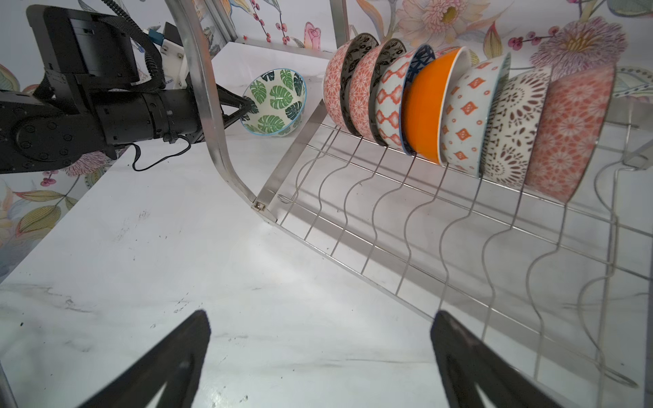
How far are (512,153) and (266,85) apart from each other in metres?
0.376

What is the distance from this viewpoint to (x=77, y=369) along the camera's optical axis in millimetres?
309

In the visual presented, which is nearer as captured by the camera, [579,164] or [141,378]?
[141,378]

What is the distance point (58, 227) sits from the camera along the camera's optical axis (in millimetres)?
439

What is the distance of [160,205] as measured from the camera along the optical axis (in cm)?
40.8

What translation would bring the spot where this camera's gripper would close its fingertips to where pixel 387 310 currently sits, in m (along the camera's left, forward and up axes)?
(-0.079, 0.167, -0.072)

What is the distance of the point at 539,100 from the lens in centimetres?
18.9

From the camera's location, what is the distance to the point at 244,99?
373mm

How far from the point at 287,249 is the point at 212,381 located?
0.165 metres

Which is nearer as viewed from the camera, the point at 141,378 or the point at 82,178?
the point at 141,378

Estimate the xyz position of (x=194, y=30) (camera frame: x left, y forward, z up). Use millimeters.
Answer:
(87, 160, 108)

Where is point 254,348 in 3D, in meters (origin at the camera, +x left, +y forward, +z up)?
(0.077, 0.274, -0.171)

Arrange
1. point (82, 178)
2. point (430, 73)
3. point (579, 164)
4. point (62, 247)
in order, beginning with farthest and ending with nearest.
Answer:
point (82, 178)
point (62, 247)
point (430, 73)
point (579, 164)

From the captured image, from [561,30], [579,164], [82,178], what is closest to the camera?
[579,164]

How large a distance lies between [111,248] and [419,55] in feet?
1.747

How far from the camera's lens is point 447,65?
221mm

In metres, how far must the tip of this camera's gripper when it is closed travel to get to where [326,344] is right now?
0.197

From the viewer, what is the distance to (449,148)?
23.7cm

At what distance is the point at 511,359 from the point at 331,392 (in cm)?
18.1

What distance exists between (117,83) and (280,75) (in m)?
0.247

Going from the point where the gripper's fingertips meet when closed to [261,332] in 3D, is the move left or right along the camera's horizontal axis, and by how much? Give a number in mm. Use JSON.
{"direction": "left", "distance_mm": 71}

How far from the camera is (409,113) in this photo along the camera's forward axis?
0.249 m

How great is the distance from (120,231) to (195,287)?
20.0 centimetres

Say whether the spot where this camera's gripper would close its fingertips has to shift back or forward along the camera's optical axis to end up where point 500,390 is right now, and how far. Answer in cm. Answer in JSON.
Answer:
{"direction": "back", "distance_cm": 3.3}

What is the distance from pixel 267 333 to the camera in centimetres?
27.8

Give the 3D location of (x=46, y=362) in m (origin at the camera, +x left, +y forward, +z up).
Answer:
(0.383, 0.322, -0.221)

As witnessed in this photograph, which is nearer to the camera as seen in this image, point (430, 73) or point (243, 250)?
point (430, 73)
